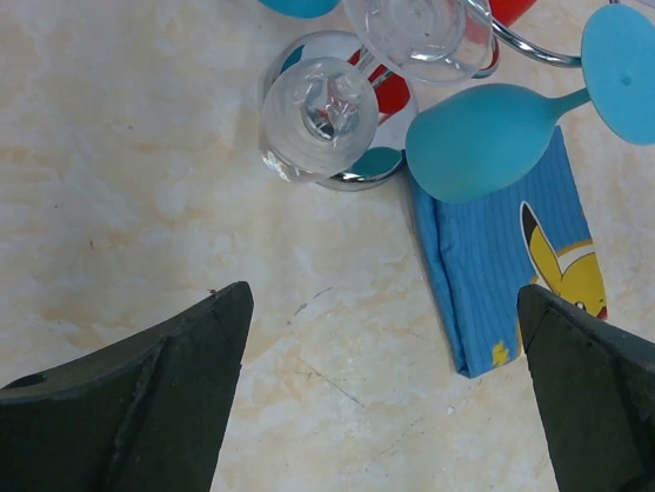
To push the blue disc aside, should the gripper travel along the left or right part of the frame? right
If the blue disc were reflected across the gripper in the camera view, which side of the gripper would it end up on, left or right? left
